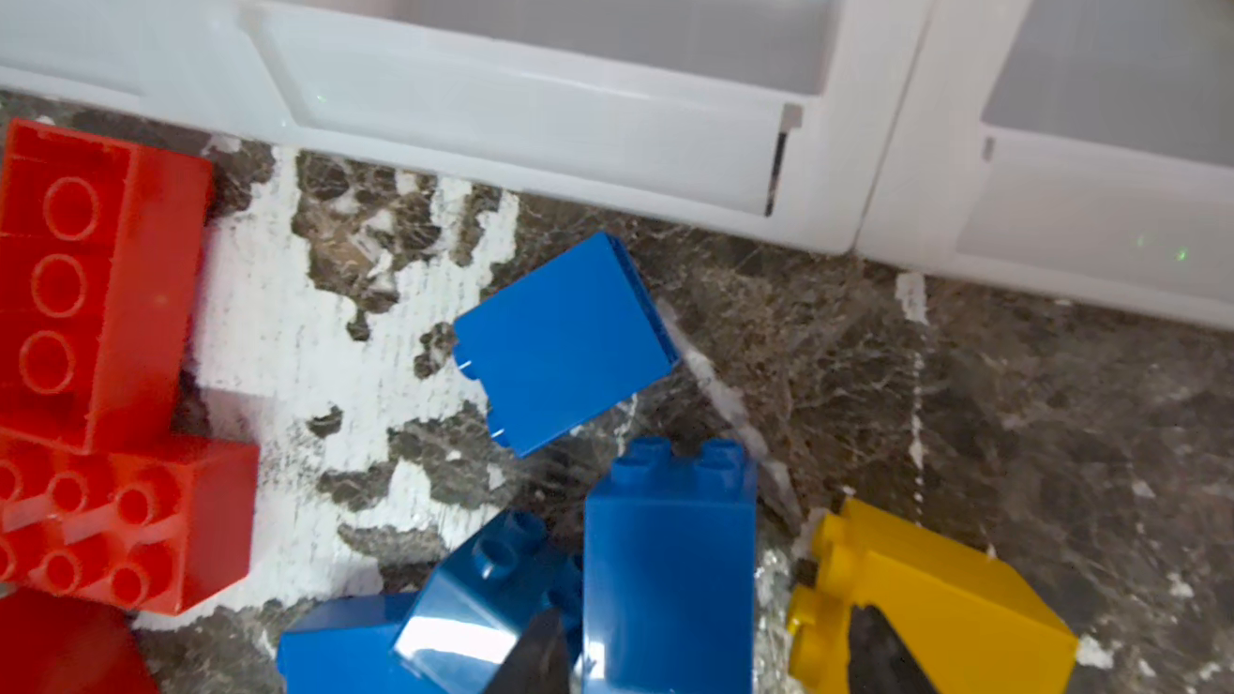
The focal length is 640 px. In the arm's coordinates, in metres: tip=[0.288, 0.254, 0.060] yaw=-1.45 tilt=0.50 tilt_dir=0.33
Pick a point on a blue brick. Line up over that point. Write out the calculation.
Blue brick: pixel (669, 586)
Going straight down, the gripper lands at: (711, 581)
Gap right in the picture: about -0.007 m
Gap up in the picture: about -0.002 m
Picture right, in the arm's axes = (cos(yaw), sin(yaw)) = (cos(-1.45), sin(-1.45)) = (0.121, -0.993)
Picture up, in the arm's axes = (-sin(yaw), cos(yaw)) = (0.993, 0.121)
Move = gap right * picture right + gap up * picture up = -0.007 * (0.121, -0.993) + (-0.002) * (0.993, 0.121) = (-0.003, 0.007) m
Target = tip + move = (0.288, 0.254) + (-0.003, 0.007) = (0.285, 0.261) m
Length of the move = sqrt((-0.003)^2 + 0.007^2) = 0.008 m
Lined up already (within 0.02 m)? 0.008 < 0.02, so yes
